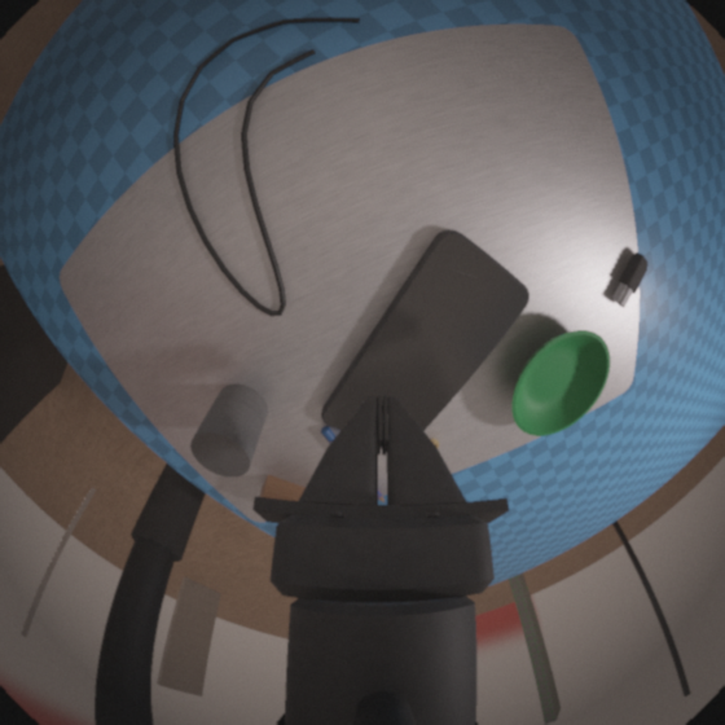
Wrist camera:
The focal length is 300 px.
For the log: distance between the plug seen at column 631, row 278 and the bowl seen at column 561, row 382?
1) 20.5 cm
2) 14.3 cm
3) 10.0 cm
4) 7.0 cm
3
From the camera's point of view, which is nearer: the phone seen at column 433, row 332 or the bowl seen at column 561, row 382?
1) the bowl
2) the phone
2
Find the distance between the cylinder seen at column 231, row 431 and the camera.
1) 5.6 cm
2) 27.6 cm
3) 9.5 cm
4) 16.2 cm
4
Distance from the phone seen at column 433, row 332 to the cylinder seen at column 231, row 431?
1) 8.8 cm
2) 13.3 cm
2
